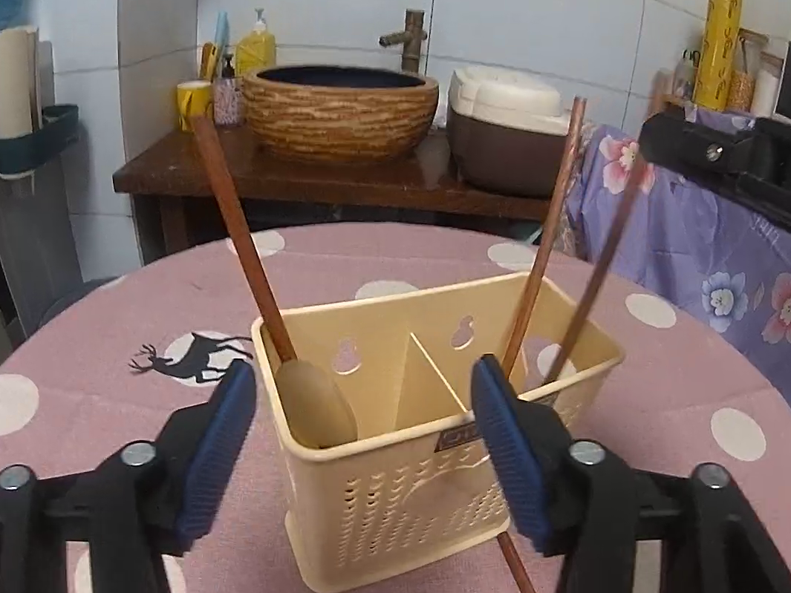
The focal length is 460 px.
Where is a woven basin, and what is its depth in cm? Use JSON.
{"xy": [339, 114], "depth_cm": 71.4}
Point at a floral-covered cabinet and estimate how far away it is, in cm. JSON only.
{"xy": [726, 254], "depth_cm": 77.2}
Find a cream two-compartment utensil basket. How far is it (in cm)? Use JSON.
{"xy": [422, 492], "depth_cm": 15.8}
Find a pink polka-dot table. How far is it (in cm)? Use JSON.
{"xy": [81, 366], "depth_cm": 32.9}
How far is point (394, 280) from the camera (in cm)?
49.0
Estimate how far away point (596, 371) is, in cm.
15.8
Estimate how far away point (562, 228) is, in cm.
76.3
